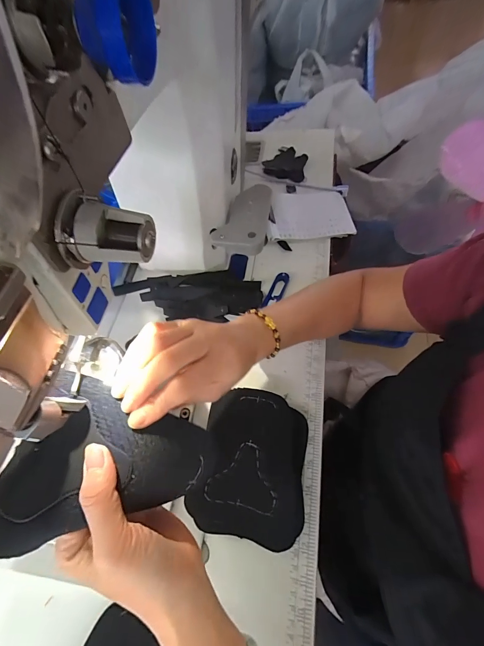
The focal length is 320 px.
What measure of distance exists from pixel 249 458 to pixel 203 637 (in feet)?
0.49

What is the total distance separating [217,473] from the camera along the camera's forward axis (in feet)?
1.07

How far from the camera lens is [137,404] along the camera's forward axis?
8.29 inches

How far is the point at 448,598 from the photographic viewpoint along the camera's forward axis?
18.1cm

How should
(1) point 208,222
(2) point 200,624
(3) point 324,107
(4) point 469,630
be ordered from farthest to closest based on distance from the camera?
(3) point 324,107 → (1) point 208,222 → (2) point 200,624 → (4) point 469,630

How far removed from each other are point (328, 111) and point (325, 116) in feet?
0.05

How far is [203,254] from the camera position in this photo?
1.460 feet

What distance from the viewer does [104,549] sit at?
0.17 m

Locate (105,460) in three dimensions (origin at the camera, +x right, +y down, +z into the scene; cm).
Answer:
(-8.4, 8.5, 19.6)

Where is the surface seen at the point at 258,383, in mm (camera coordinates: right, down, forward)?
(21, 77, 405)

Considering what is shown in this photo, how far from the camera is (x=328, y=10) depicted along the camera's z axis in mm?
898

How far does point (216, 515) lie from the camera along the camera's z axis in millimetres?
315

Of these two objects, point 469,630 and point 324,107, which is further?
point 324,107

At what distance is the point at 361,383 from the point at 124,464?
456 millimetres

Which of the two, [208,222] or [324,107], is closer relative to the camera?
[208,222]

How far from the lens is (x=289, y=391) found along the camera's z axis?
1.307ft

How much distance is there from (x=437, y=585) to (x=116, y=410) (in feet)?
0.74

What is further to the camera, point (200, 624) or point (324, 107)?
point (324, 107)

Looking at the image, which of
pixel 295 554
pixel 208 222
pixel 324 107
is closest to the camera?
pixel 295 554

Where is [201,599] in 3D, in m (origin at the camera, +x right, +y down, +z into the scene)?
(-0.026, 0.177, 0.204)

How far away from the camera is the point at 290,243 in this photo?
50.5 centimetres

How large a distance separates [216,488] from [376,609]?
0.824 feet

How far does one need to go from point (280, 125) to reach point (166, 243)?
0.62 metres
